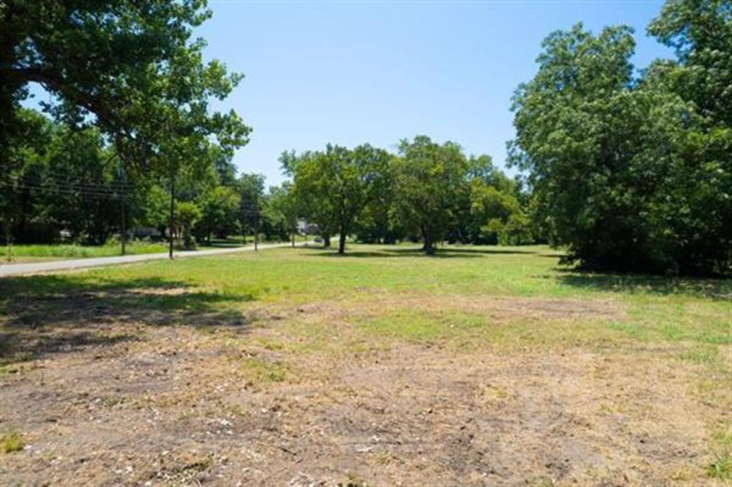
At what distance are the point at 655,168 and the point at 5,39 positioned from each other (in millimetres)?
20023

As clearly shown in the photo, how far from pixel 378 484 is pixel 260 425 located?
4.57 feet

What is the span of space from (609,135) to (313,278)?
12.2 m

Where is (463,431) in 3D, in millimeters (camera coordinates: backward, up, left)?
(-4258, -1635, -849)

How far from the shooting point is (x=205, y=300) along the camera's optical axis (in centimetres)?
1273

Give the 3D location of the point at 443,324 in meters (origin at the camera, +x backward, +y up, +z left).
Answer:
(-9.43, -1.56, -1.50)

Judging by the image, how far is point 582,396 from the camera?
204 inches

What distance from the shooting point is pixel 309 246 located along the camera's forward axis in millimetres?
70125

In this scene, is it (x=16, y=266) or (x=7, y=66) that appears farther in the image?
(x=16, y=266)

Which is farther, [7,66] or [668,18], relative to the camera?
[668,18]

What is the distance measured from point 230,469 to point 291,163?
197 ft

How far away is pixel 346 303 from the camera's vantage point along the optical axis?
12.3 meters

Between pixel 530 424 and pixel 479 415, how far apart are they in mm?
461

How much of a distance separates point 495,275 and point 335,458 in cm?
1719

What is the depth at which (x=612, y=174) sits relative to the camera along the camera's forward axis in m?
18.3

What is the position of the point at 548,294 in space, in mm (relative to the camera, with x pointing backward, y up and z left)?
(-14000, -1453, -5228)

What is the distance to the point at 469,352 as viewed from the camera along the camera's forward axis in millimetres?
7188

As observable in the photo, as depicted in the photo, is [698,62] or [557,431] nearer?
[557,431]

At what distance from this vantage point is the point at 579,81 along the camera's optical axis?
21.7m

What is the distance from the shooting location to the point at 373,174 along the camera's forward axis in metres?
47.3

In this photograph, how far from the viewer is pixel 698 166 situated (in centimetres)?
1709

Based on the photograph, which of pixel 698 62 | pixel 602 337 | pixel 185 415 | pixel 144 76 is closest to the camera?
pixel 185 415

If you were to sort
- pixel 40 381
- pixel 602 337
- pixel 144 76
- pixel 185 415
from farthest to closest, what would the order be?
pixel 144 76, pixel 602 337, pixel 40 381, pixel 185 415
